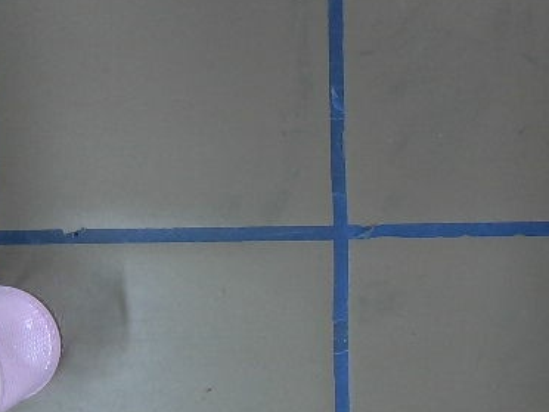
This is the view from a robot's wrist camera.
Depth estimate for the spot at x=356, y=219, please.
Estimated at 47.1 centimetres.

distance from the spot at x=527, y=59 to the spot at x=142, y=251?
The distance is about 29.3 centimetres.

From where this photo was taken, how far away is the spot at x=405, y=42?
The camera is 46.6 centimetres from the spot at x=405, y=42.

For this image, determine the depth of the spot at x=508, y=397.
46.3 centimetres.

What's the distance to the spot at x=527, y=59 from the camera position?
Looks like 45.8 centimetres.

